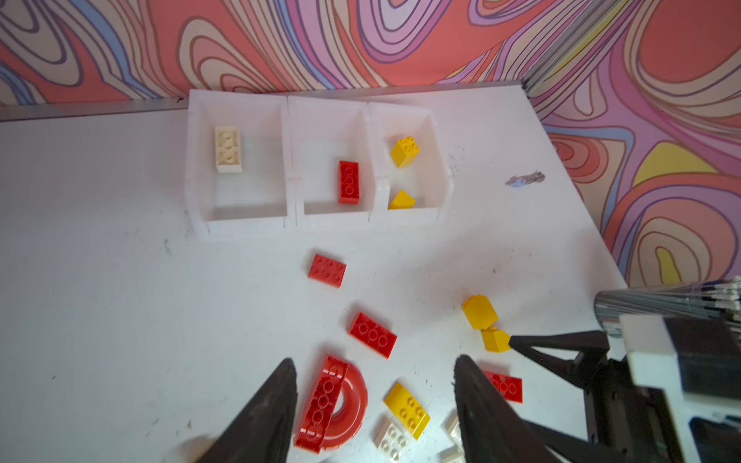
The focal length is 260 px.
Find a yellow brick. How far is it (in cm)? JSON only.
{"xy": [402, 404], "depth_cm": 34.6}
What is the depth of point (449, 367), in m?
0.39
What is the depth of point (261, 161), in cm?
41.3
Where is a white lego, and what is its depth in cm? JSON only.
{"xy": [225, 134], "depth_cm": 38.9}
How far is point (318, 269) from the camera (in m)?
0.37
